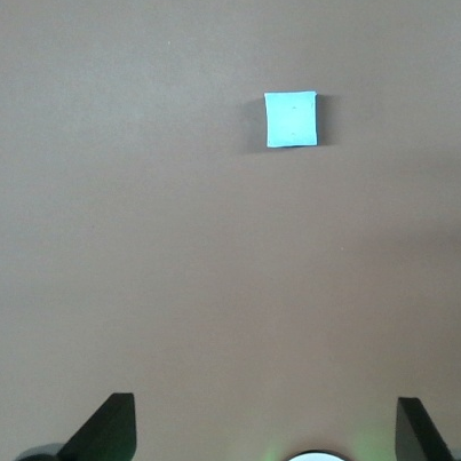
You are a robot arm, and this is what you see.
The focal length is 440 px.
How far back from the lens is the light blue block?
Maybe 512 mm.
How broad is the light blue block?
55 mm, roughly.
